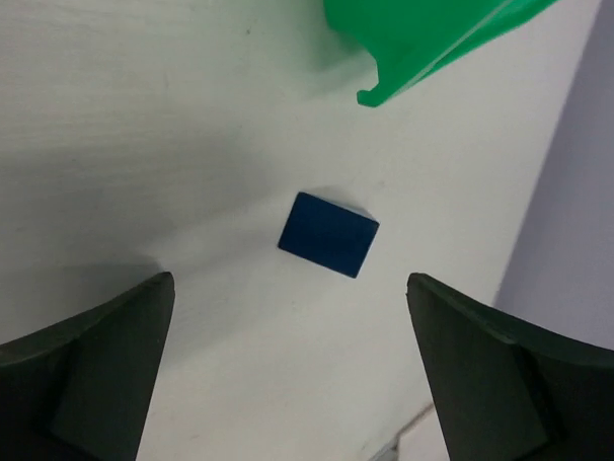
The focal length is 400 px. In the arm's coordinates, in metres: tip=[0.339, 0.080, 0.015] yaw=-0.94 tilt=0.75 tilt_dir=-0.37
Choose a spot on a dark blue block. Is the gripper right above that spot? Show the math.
Dark blue block: at (328, 234)
Spot straight below the gripper: (250, 238)
Offset right in the image ~ 0.034 m
Offset up in the image ~ -0.004 m
Image right, in the arm's axes = (cos(yaw), sin(yaw)) = (cos(-0.94), sin(-0.94)) = (0.590, -0.808)
Image up, in the arm's axes = (-sin(yaw), cos(yaw)) = (0.808, 0.590)
Move = offset right * image right + offset up * image up = 0.034 * (0.590, -0.808) + (-0.004) * (0.808, 0.590) = (0.017, -0.030) m
New position = tip + move = (0.339, 0.080) + (0.017, -0.030) = (0.356, 0.050) m
Length of the move = sqrt(0.017**2 + (-0.030)**2) = 0.034 m
Lined up (within 0.02 m)? 0.034 >= 0.02, so no
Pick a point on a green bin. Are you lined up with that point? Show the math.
Green bin: at (423, 26)
Spot straight below the gripper: (250, 238)
Offset right in the image ~ 0.034 m
Offset up in the image ~ 0.083 m
Image right, in the arm's axes = (cos(yaw), sin(yaw)) = (cos(-0.94), sin(-0.94)) = (0.590, -0.808)
Image up, in the arm's axes = (-sin(yaw), cos(yaw)) = (0.808, 0.590)
Move = offset right * image right + offset up * image up = 0.034 * (0.590, -0.808) + 0.083 * (0.808, 0.590) = (0.087, 0.021) m
New position = tip + move = (0.339, 0.080) + (0.087, 0.021) = (0.426, 0.101) m
Length of the move = sqrt(0.087**2 + 0.021**2) = 0.089 m
Lined up (within 0.02 m)? 0.089 >= 0.02, so no
